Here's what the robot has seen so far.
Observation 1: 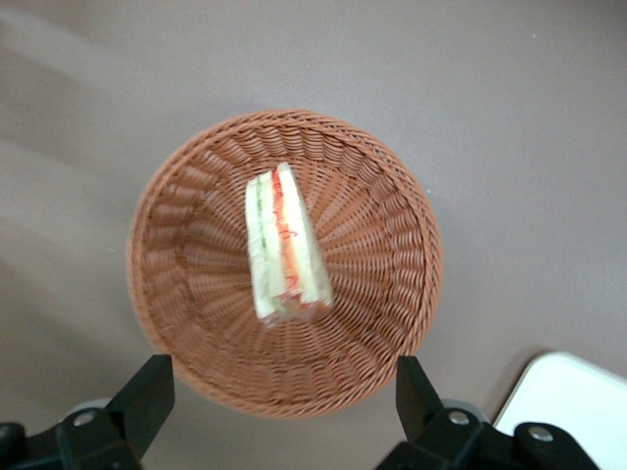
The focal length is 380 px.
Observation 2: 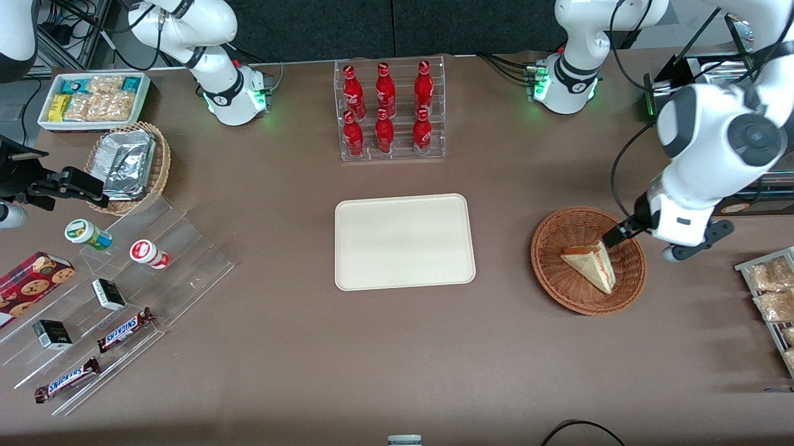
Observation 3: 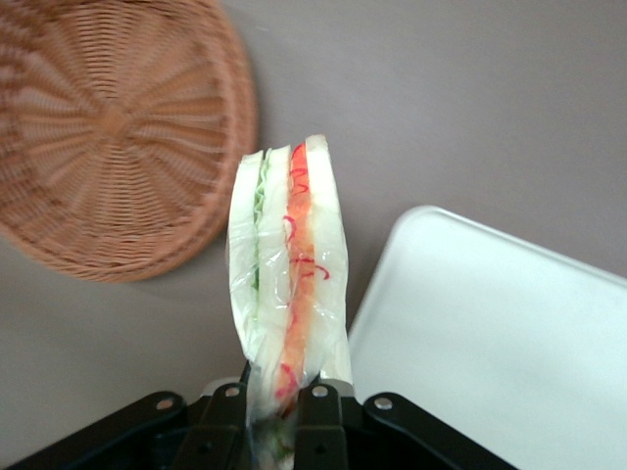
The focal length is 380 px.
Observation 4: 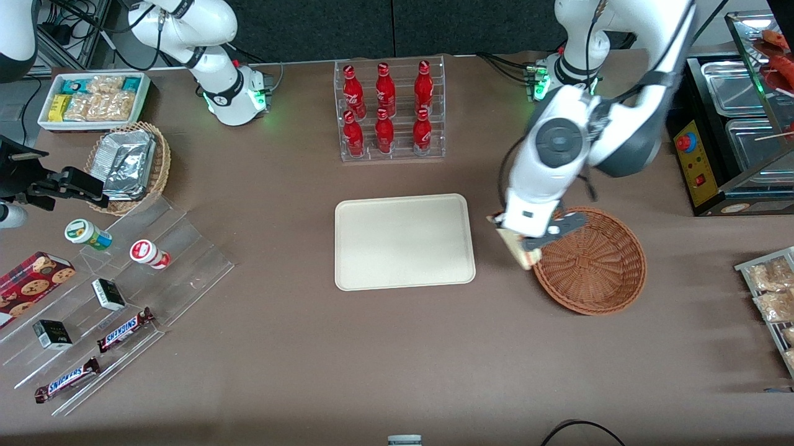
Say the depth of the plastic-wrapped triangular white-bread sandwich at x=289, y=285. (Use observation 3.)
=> 152 mm.
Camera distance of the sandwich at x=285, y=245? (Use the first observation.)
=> 305 mm.
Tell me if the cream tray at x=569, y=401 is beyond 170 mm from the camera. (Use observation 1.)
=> Yes.
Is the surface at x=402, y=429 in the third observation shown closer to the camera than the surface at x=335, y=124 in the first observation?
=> Yes.
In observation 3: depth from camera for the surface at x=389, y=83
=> 351 mm.
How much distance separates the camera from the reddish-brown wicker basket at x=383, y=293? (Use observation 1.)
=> 398 mm.
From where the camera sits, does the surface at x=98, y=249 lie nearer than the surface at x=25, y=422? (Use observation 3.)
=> Yes.
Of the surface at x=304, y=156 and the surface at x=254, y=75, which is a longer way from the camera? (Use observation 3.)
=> The surface at x=254, y=75.
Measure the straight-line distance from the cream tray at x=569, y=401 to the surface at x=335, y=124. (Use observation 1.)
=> 401 mm.
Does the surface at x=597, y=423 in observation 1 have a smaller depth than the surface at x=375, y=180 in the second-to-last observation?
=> No.
